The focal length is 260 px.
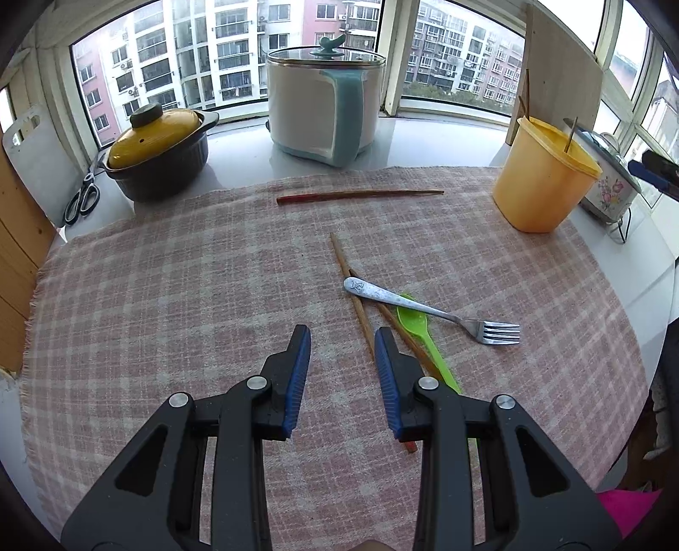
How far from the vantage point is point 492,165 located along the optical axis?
419 millimetres

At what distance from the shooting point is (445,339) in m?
0.216

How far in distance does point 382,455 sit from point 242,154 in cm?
42.1

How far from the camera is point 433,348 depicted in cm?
20.8

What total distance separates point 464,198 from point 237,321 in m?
0.326

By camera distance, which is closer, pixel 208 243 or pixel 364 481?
pixel 364 481

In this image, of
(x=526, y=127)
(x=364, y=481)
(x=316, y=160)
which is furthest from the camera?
(x=316, y=160)

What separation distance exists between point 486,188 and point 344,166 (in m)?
0.229

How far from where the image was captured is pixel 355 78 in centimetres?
23.5

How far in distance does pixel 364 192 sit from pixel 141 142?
0.959ft

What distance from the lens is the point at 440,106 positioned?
528 millimetres

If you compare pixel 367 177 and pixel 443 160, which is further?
pixel 443 160

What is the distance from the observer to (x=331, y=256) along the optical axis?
0.258 meters

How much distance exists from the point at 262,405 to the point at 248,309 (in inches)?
6.12

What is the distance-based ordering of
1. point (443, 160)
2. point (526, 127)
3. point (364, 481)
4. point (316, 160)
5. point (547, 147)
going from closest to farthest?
point (364, 481)
point (547, 147)
point (526, 127)
point (316, 160)
point (443, 160)

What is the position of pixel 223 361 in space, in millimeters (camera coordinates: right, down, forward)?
(-96, 77, 189)

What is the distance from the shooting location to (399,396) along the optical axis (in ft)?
0.247

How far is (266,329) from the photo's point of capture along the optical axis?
0.689 feet

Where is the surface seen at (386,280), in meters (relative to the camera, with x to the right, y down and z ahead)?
(0.044, 0.012, 0.247)

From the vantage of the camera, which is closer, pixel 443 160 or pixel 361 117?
pixel 361 117

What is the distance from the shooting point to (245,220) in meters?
0.277

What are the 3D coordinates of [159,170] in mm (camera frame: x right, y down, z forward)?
(-222, -120, 249)

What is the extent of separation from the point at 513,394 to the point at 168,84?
705 mm
